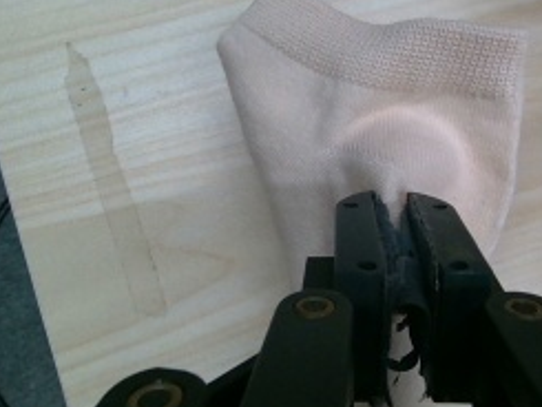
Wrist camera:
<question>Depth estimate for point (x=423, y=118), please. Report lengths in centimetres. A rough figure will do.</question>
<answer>13 cm</answer>
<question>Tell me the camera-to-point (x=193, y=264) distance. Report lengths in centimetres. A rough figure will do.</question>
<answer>16 cm</answer>
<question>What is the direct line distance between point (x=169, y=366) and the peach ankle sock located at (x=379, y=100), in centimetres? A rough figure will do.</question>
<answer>10 cm</answer>
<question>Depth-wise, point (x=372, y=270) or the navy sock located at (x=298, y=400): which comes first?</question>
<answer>Not in the image</answer>
